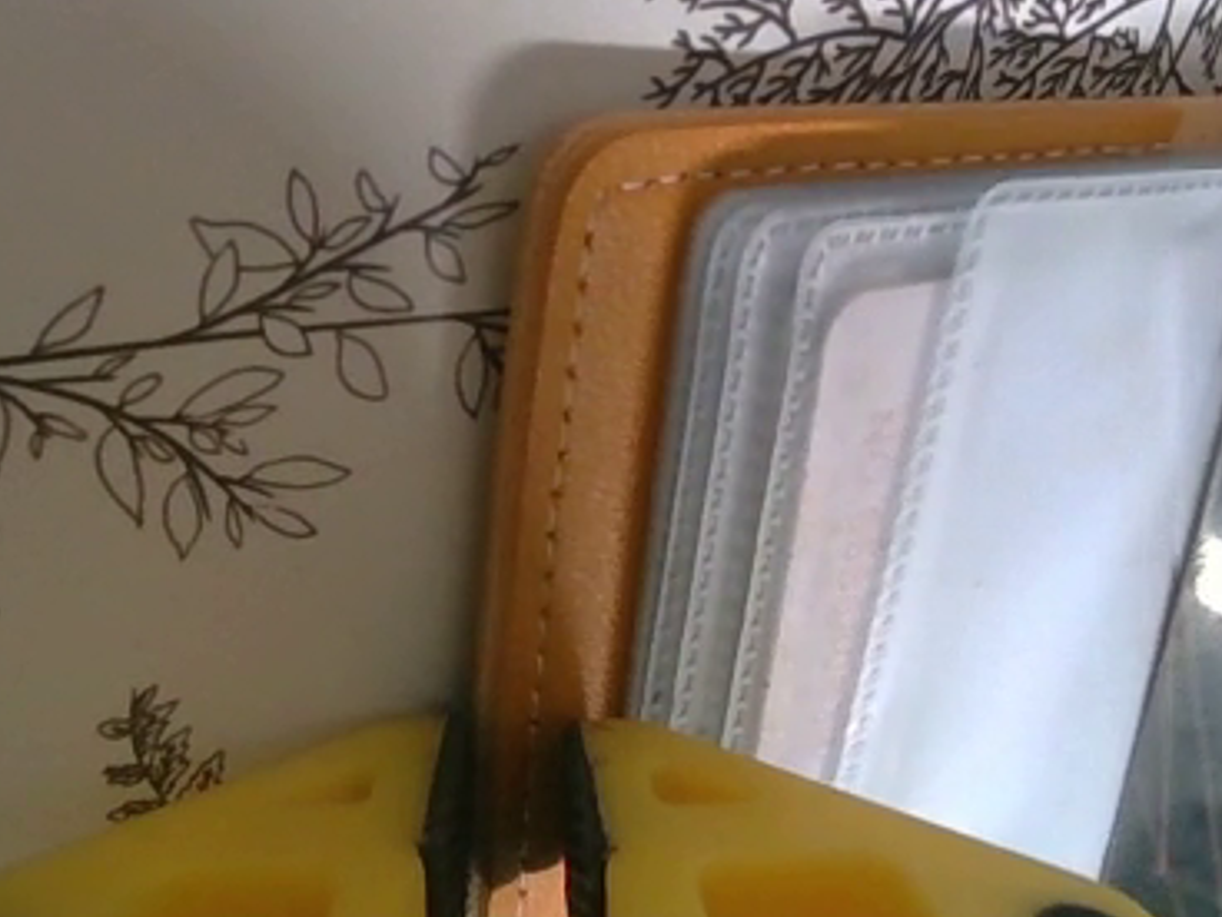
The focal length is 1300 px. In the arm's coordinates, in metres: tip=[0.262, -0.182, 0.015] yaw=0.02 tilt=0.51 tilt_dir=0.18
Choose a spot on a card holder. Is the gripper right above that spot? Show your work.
Card holder: pixel (576, 370)
Spot straight below the gripper: (514, 778)
Gap right in the picture ~ 0.004 m
Gap up in the picture ~ 0.033 m
Picture right, in the arm's axes = (cos(yaw), sin(yaw)) = (cos(0.02), sin(0.02)) = (1.000, 0.020)
Picture up, in the arm's axes = (-sin(yaw), cos(yaw)) = (-0.020, 1.000)
Move = gap right * picture right + gap up * picture up = 0.004 * (1.000, 0.020) + 0.033 * (-0.020, 1.000) = (0.003, 0.033) m
Goal = tip + move = (0.262, -0.182) + (0.003, 0.033) = (0.265, -0.149) m
Length of the move = sqrt(0.003**2 + 0.033**2) = 0.033 m
Lined up (within 0.02 m)? 0.033 >= 0.02, so no
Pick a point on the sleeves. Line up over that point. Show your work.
Sleeves: pixel (878, 470)
Spot straight below the gripper: (514, 778)
Gap right in the picture ~ 0.023 m
Gap up in the picture ~ 0.024 m
Picture right, in the arm's axes = (cos(yaw), sin(yaw)) = (cos(0.02), sin(0.02)) = (1.000, 0.020)
Picture up, in the arm's axes = (-sin(yaw), cos(yaw)) = (-0.020, 1.000)
Move = gap right * picture right + gap up * picture up = 0.023 * (1.000, 0.020) + 0.024 * (-0.020, 1.000) = (0.023, 0.024) m
Goal = tip + move = (0.262, -0.182) + (0.023, 0.024) = (0.285, -0.158) m
Length of the move = sqrt(0.023**2 + 0.024**2) = 0.033 m
Lined up before moving (within 0.02 m)? 0.033 >= 0.02, so no
